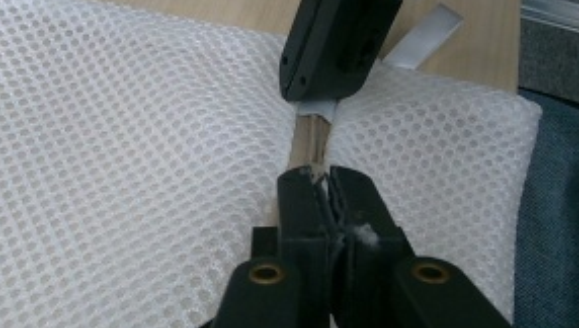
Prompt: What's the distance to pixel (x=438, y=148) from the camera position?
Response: 14.1 cm

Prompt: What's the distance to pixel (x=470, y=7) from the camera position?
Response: 18.1 cm

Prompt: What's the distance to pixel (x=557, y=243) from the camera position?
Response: 20.4 cm

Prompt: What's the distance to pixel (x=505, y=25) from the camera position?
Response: 17.8 cm

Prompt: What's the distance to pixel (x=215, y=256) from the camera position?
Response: 12.5 cm

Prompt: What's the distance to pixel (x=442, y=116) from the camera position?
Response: 14.4 cm

